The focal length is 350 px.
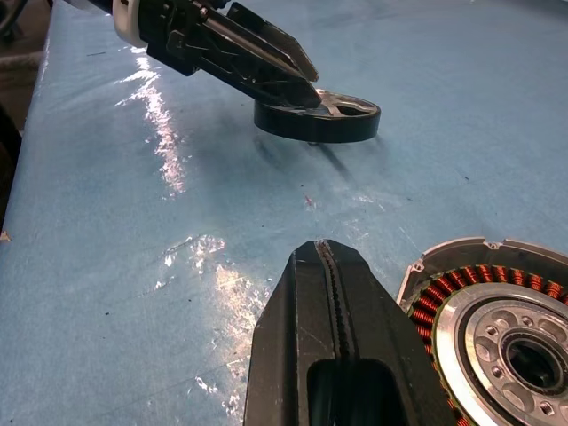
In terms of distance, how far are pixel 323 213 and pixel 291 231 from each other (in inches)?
0.90

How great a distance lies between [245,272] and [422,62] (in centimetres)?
30.4

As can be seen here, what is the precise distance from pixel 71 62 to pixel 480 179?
1.292ft

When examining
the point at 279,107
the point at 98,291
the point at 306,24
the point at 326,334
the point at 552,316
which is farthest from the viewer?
the point at 306,24

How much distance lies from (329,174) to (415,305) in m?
0.11

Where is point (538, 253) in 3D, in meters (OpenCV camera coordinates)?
(0.102, 0.016, 0.138)

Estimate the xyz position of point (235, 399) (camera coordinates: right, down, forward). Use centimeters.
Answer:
(-1.7, 7.1, 13.1)

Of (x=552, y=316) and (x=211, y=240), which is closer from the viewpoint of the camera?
(x=552, y=316)

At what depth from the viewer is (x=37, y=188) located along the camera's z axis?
0.21 metres

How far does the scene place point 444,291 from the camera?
0.440 feet

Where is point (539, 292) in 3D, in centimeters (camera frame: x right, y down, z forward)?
(9.7, 3.0, 13.0)

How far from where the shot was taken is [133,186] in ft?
0.71

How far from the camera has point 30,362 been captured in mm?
139

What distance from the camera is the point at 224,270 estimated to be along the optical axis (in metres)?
0.17

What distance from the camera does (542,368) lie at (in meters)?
0.12

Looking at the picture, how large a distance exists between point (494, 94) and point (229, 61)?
0.24m

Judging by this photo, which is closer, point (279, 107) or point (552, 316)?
point (552, 316)

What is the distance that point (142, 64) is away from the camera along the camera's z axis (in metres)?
0.35

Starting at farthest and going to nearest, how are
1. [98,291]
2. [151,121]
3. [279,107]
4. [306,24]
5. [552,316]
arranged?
[306,24], [151,121], [279,107], [98,291], [552,316]

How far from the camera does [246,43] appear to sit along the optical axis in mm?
183

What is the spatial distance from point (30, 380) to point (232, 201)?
0.12 meters

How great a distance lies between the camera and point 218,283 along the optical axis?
0.545 ft

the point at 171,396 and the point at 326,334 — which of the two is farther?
the point at 171,396
